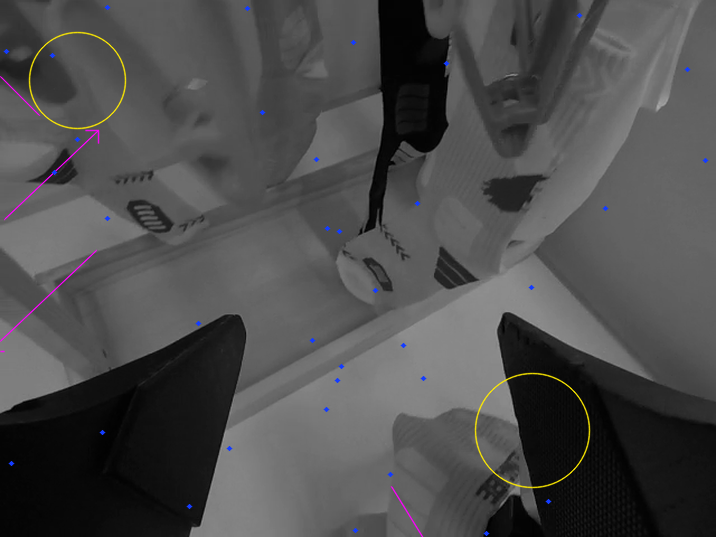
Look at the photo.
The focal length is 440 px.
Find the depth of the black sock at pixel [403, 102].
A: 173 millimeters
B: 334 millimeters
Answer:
B
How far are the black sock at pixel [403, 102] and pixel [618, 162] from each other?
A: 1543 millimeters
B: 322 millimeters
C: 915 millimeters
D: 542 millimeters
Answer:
B
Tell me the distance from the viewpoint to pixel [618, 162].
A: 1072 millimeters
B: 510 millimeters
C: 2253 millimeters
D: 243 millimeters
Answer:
B
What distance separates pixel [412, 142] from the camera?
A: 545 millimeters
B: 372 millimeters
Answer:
B
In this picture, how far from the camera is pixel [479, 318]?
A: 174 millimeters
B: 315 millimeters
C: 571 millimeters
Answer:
C
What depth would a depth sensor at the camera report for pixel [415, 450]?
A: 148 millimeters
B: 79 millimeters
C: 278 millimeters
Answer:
C
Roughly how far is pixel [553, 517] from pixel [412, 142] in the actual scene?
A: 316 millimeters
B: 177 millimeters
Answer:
A
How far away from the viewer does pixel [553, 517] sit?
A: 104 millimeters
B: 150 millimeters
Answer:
A
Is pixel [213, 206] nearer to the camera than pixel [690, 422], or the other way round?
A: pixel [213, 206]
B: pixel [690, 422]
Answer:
B
